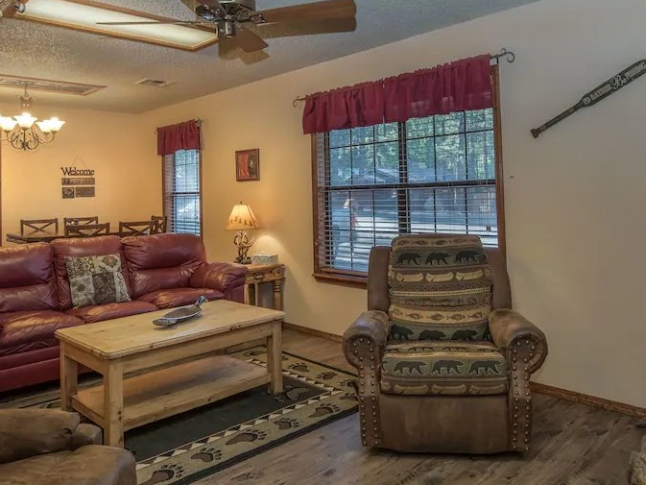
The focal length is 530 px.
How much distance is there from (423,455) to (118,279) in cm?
299

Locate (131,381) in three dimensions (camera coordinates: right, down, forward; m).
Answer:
(-1.24, 0.90, 3.42)

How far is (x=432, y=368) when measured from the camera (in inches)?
101

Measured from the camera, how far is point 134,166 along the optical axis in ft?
24.0

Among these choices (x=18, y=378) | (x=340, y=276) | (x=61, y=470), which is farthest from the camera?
(x=340, y=276)

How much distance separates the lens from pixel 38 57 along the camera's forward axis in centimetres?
444

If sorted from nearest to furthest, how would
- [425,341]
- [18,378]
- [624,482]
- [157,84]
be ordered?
[624,482]
[425,341]
[18,378]
[157,84]

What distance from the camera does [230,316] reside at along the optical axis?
11.2ft

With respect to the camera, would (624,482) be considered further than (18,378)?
No

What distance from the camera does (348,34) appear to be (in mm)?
3997

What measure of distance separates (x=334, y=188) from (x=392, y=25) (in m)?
1.53

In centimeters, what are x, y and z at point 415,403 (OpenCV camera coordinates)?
(46, 80, 261)

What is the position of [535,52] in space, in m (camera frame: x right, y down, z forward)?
(1.38, -1.24, 3.45)

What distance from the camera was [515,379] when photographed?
2540 mm

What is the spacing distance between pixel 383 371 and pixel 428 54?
2.53 m

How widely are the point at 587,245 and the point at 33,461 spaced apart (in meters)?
3.09

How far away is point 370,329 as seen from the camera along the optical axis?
106 inches

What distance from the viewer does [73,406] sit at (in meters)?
3.10

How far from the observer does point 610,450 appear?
266cm

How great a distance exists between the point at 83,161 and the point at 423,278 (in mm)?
5430

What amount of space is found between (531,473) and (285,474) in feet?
3.81
